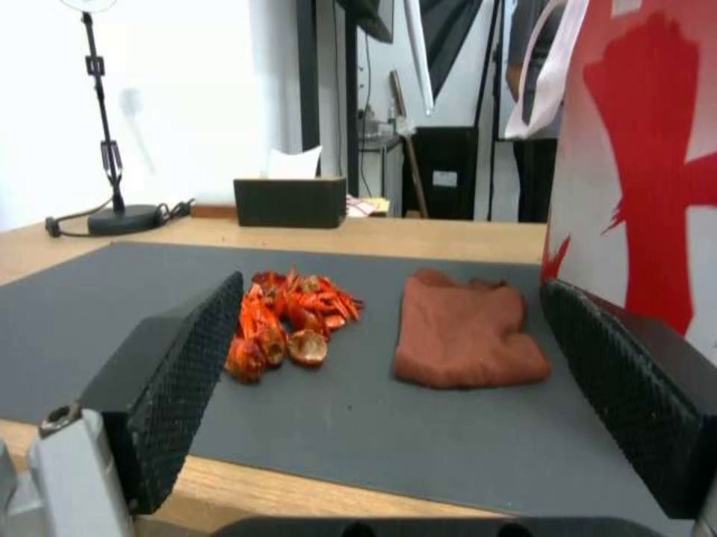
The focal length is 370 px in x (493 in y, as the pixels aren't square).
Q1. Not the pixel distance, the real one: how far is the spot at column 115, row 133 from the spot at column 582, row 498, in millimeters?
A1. 1147 mm

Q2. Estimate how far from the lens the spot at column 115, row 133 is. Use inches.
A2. 38 in

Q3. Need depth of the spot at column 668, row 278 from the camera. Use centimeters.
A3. 24 cm

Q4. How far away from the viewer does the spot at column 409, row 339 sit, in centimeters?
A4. 34 cm

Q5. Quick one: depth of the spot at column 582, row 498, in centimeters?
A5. 22 cm

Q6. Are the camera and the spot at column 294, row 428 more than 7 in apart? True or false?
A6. True

